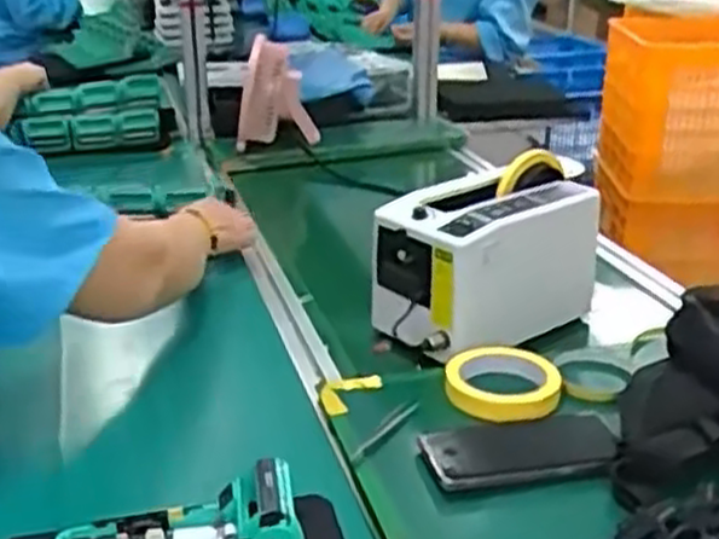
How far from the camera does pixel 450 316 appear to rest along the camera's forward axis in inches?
37.15

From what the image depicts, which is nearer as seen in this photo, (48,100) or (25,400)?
(25,400)

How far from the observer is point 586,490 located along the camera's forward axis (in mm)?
736

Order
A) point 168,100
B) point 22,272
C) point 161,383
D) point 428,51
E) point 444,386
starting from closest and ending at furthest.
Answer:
1. point 22,272
2. point 444,386
3. point 161,383
4. point 168,100
5. point 428,51

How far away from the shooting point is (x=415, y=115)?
6.751 feet

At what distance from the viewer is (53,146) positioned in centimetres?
167.1

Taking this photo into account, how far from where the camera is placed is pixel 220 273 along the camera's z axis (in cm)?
119.2

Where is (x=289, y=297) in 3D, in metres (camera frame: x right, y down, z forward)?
(-0.092, 0.037, 1.215)

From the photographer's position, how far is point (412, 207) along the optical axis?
3.312ft

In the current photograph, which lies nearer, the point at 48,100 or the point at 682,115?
the point at 48,100

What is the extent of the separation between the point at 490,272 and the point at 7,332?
46.0cm

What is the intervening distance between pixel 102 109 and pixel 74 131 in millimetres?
64

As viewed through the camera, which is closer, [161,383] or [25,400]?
[25,400]

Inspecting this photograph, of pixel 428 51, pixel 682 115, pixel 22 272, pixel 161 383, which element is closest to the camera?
pixel 22 272

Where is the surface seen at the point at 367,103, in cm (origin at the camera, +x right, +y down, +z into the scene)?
(1.8, -36.2, 202.5)

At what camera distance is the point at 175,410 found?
119.5 centimetres

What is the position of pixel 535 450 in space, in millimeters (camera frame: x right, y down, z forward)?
(146, 149, 776)

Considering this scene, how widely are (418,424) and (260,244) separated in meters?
0.458

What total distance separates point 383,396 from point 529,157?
1.137 feet

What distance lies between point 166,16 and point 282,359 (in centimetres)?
162.5

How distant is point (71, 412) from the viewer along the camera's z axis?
988 millimetres

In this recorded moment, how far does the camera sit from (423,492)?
29.77 inches

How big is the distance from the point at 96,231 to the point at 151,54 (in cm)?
182.6
